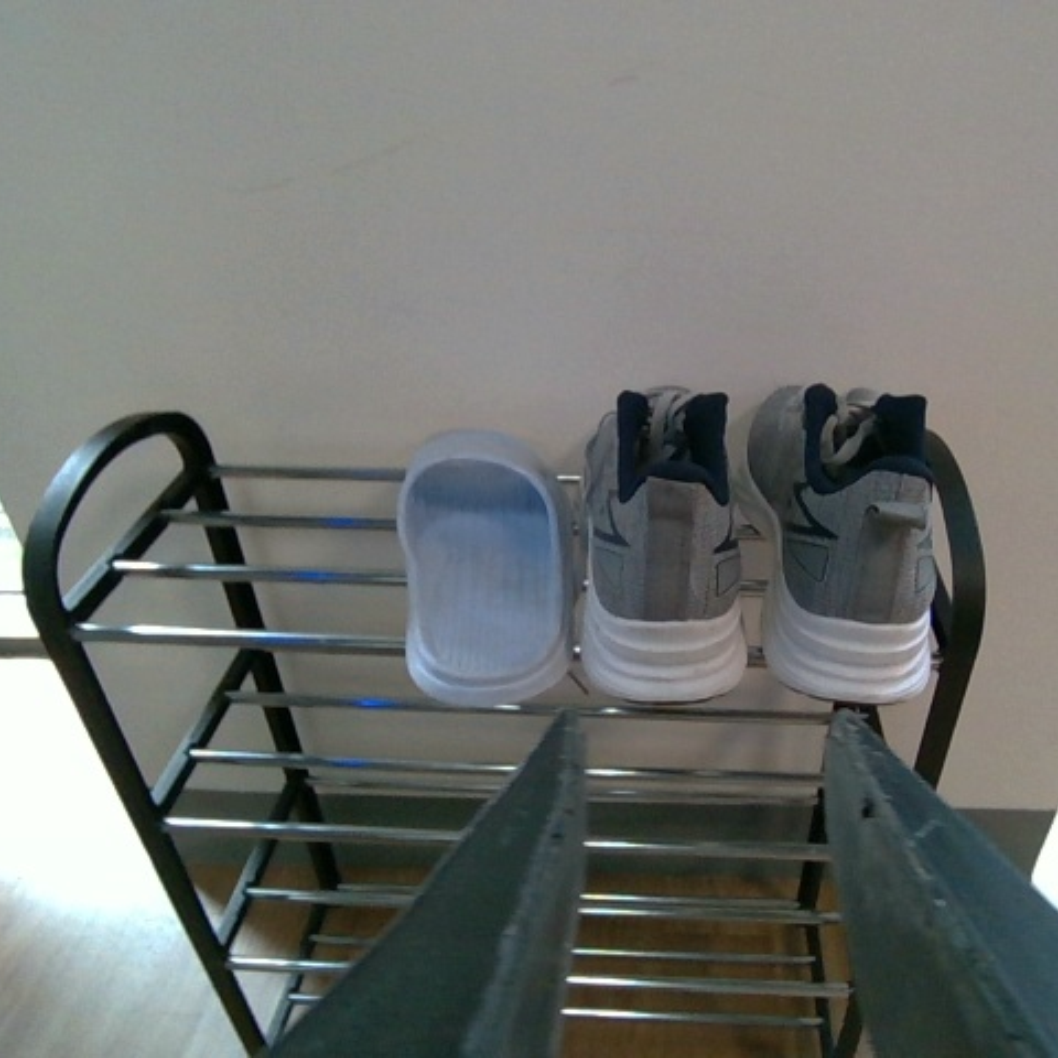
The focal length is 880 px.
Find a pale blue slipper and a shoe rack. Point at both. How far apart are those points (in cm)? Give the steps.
Pale blue slipper: pixel (486, 563), depth ≈ 47.8 cm
Shoe rack: pixel (128, 567), depth ≈ 50.2 cm
Gap across the image ≈ 21.0 cm
Depth gap = 50.2 - 47.8 = 2.4 cm
Straight-line distance = √(gap across the image² + depth gap²) = √(21.0² + 2.4²) = 21.1 cm
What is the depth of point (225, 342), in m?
0.569
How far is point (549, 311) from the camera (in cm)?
55.2
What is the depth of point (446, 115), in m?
0.491
